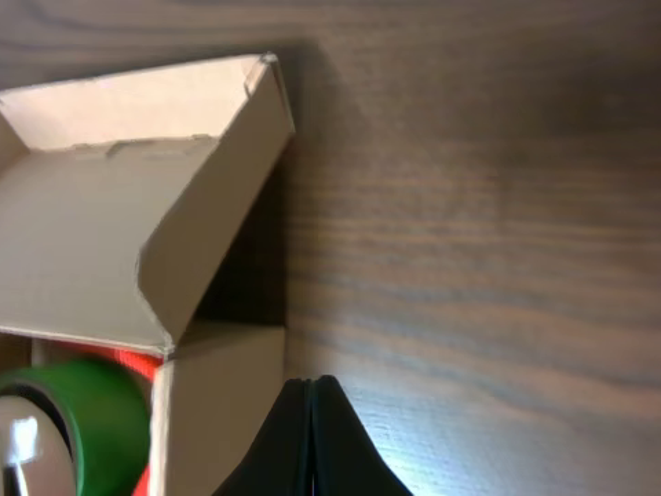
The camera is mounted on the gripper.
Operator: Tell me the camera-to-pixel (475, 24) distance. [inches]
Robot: 8.5
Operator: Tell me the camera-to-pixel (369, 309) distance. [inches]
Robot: 8.9
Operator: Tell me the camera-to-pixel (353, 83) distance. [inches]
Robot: 9.2
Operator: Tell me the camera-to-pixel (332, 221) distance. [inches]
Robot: 9.2
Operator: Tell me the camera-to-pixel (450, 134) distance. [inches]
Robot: 8.6
